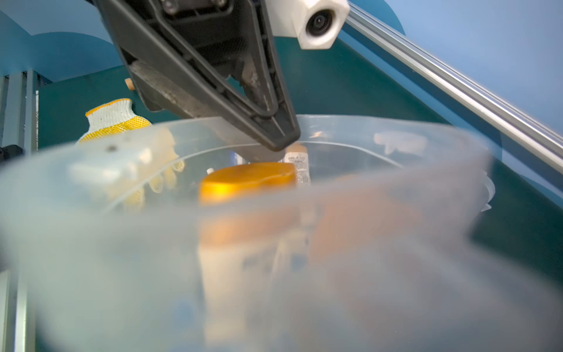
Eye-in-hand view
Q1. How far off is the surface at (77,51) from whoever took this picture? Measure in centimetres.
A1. 44.1 centimetres

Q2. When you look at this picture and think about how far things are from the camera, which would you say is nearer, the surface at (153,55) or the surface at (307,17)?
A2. the surface at (153,55)

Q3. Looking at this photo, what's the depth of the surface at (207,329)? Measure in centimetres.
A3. 6.7 centimetres

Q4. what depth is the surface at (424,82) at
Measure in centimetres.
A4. 44.3 centimetres

